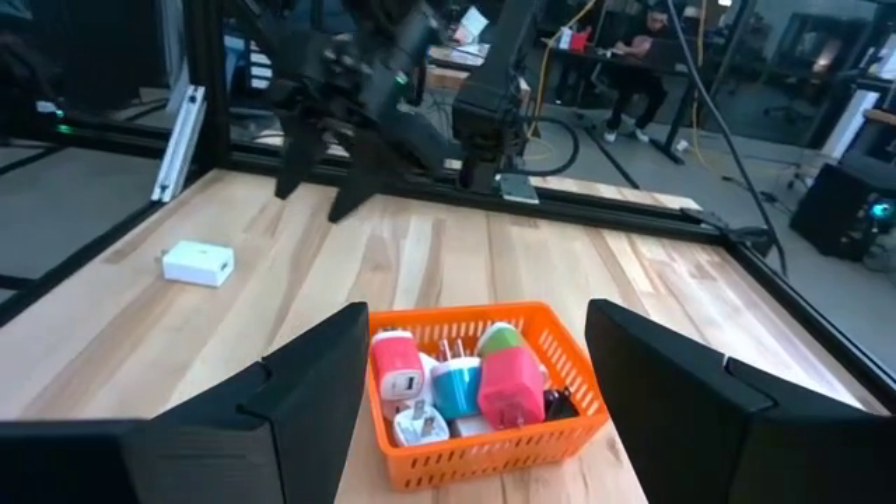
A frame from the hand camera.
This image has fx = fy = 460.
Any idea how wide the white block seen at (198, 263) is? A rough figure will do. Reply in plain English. The white block seen at (198, 263): about 36 millimeters.
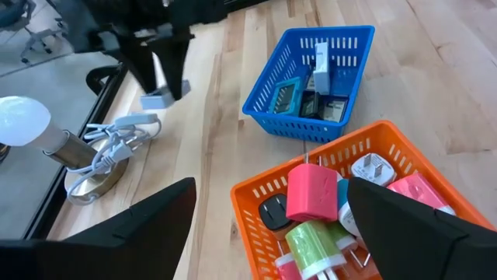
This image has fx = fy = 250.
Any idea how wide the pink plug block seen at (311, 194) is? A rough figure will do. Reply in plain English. The pink plug block seen at (311, 194): about 37 millimeters.
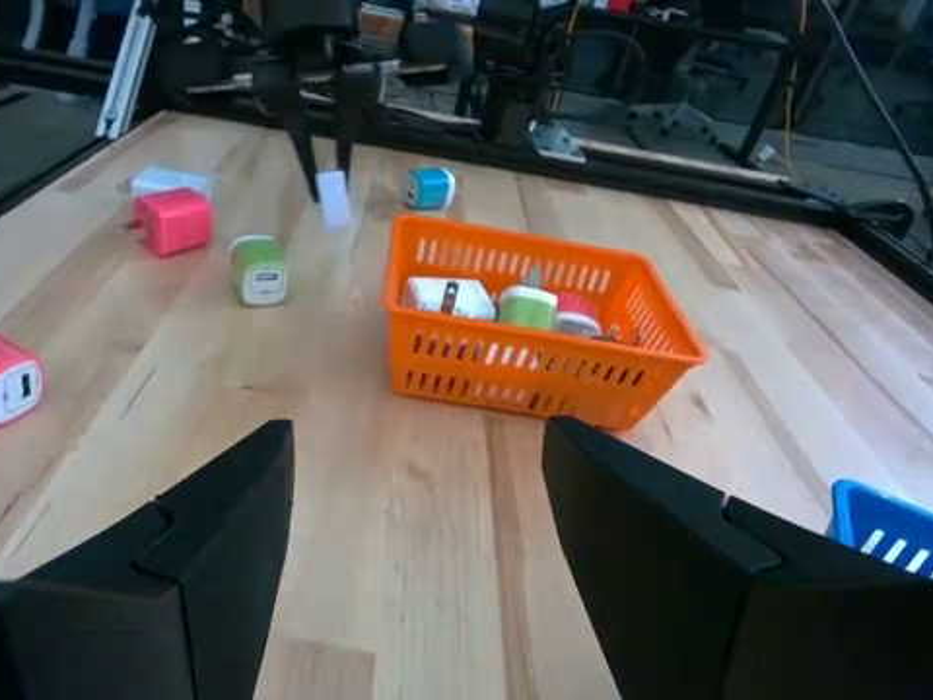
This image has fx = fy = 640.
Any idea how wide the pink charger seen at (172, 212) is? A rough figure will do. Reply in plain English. The pink charger seen at (172, 212): about 44 millimeters.
